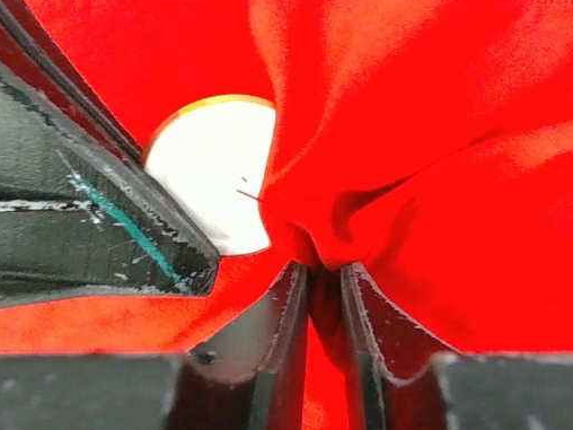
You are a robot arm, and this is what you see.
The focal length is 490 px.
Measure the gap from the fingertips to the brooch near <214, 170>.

5.1cm

